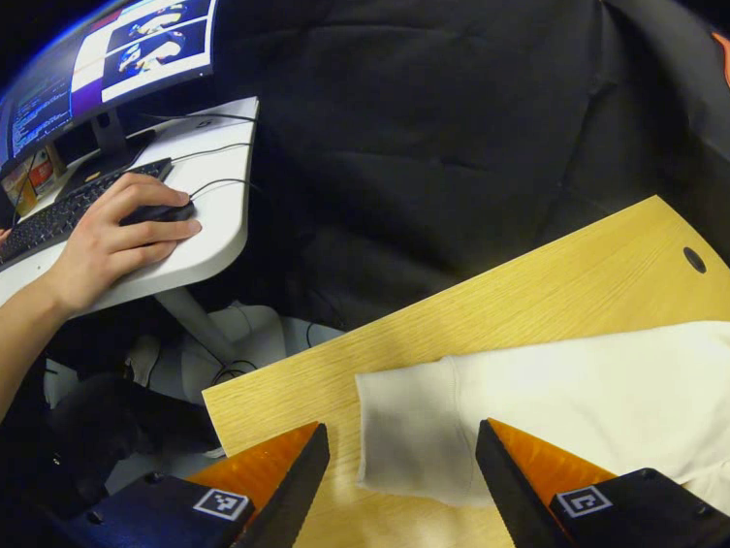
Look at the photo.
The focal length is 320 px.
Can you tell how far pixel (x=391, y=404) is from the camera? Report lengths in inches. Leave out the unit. 6.5
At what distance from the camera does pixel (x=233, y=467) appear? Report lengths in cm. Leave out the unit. 9.0
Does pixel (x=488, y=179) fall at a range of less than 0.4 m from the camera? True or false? False.
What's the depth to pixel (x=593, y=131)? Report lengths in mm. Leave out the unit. 470
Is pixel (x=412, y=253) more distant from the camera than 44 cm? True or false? True.
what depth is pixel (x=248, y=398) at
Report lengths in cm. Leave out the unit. 17.2
